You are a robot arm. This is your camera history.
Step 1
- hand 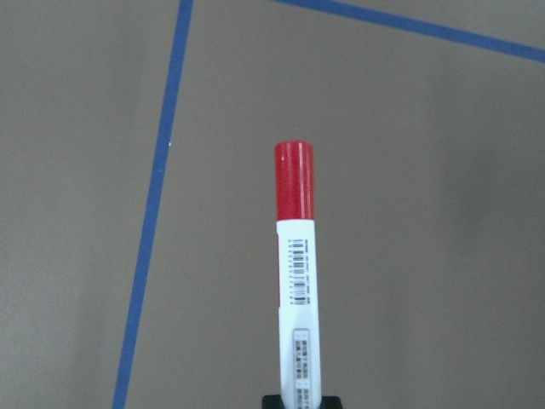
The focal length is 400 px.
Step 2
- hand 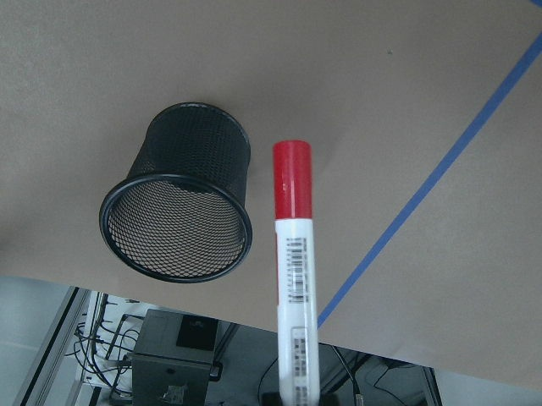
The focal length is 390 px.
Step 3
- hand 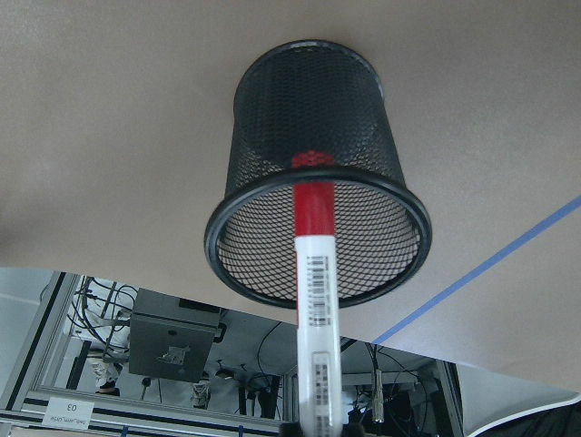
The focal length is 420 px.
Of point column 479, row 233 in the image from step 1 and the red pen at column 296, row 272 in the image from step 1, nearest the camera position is the red pen at column 296, row 272 in the image from step 1.
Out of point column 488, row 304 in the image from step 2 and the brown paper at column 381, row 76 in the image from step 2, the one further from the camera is point column 488, row 304 in the image from step 2.
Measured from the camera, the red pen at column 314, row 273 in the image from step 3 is 143 millimetres away.
